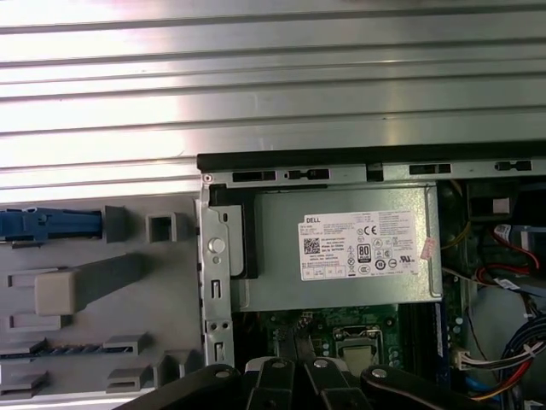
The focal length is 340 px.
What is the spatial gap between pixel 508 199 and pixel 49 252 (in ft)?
1.40

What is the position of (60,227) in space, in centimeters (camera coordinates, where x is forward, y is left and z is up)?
(26.9, 17.1, -1.5)

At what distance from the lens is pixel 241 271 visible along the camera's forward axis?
208 mm

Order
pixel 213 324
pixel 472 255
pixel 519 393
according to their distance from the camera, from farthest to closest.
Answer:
pixel 472 255, pixel 519 393, pixel 213 324

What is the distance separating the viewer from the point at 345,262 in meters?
0.22

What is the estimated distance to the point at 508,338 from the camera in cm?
36.9

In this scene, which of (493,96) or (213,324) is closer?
(213,324)

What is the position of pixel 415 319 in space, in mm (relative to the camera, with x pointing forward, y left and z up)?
(357, -152, -118)

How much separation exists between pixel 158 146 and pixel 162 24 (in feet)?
0.46

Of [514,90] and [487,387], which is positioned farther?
[514,90]

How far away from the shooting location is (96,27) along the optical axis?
380mm

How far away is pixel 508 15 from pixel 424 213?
0.33 metres

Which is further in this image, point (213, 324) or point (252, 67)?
point (252, 67)

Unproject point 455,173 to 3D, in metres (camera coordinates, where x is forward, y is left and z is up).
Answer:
(0.213, -0.117, 0.022)

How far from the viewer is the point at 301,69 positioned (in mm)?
383

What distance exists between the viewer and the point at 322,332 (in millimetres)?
356

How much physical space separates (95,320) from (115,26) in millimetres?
329

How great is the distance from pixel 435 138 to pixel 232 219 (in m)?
0.29

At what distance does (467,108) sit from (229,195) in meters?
0.32

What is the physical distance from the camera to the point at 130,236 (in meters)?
0.37

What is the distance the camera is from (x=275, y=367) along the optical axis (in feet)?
0.37

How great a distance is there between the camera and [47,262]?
0.36 metres

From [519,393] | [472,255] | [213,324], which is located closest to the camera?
[213,324]
